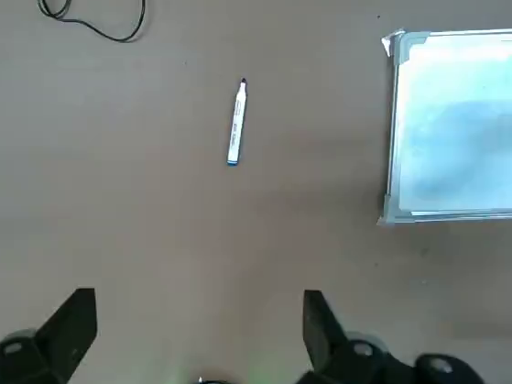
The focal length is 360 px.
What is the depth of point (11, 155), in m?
0.59
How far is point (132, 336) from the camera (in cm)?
65.3
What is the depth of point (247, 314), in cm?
63.8
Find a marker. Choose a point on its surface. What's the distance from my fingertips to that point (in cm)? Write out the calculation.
Where the fingertips would meet: pixel (201, 295), depth ≈ 15.6 cm
Marker: pixel (237, 123), depth ≈ 56.4 cm
Ahead = object depth - fingertip depth = 56.4 - 15.6 = 40.8 cm
Right of the fingertips ≈ 3.5 cm
Down from the fingertips ≈ -14.1 cm
Distance = √(ahead² + right² + down²) = √(40.8² + 3.5² + (-14.1)²) = 43.3 cm
